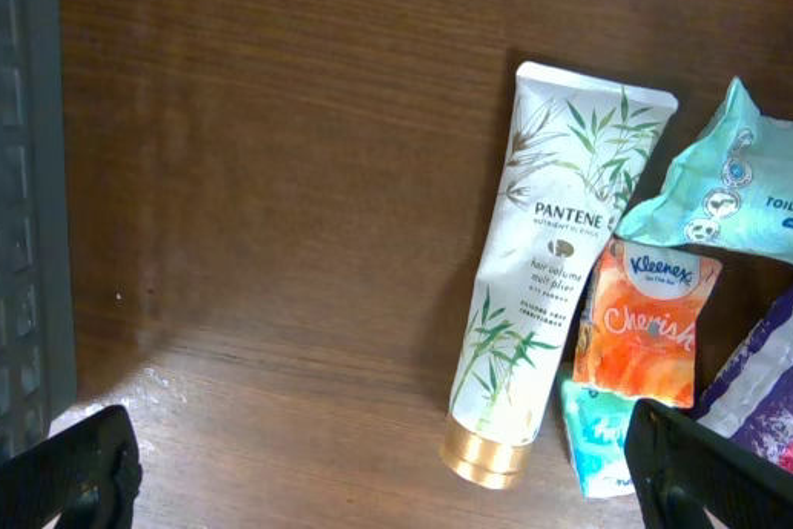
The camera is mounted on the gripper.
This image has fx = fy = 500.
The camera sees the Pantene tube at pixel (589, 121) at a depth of 0.23 metres.
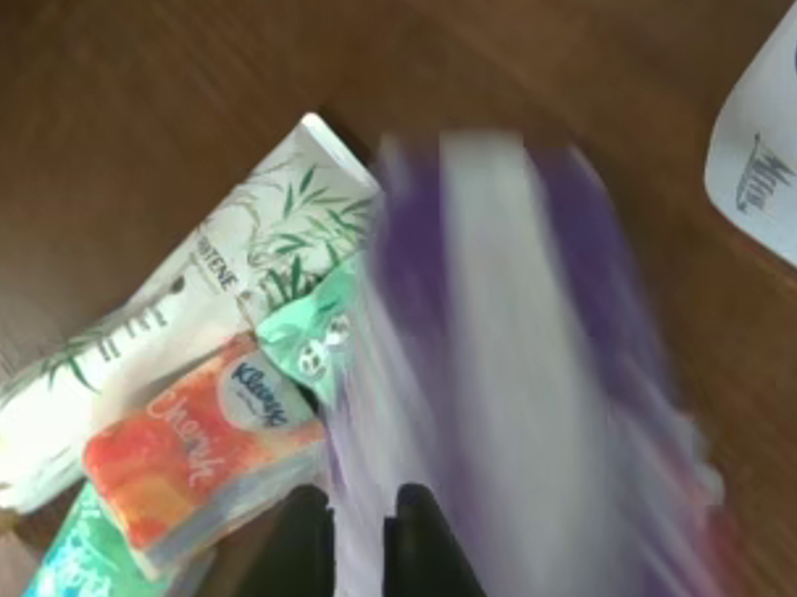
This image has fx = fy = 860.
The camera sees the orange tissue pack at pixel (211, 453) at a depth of 0.28 metres.
